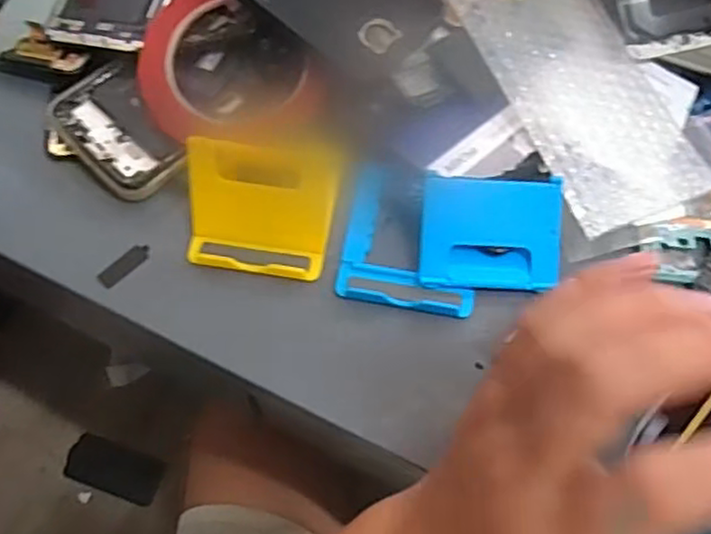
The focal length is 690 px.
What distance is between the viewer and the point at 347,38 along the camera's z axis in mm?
381

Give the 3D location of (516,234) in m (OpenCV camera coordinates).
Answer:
(0.083, -0.017, 0.355)

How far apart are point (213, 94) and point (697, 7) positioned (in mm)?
296

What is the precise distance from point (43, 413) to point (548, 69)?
0.941 m

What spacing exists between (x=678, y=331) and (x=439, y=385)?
159 mm

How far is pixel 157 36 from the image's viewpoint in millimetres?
385

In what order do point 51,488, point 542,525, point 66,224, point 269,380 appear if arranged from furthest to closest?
point 51,488 > point 66,224 > point 269,380 > point 542,525

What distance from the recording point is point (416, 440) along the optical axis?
1.085 feet

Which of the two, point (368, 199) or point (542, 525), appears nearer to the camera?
point (542, 525)

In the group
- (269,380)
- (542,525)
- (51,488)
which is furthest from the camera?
(51,488)

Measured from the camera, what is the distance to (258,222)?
0.362m

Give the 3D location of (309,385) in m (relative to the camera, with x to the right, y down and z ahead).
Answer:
(-0.023, 0.057, 0.340)

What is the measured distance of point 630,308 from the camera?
7.94 inches

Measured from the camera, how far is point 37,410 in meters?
1.049

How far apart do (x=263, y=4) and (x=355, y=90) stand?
73 millimetres

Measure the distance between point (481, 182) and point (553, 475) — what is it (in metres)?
0.177

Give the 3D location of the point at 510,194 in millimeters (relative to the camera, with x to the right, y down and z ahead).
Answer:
(80, -38, 353)

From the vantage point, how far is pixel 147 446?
1.027 m

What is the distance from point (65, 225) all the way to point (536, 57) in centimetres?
27.6

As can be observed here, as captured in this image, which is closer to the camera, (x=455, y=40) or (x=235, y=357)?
(x=235, y=357)

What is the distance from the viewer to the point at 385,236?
37.3cm

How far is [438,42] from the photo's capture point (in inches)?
15.08

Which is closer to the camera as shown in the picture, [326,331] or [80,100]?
[326,331]
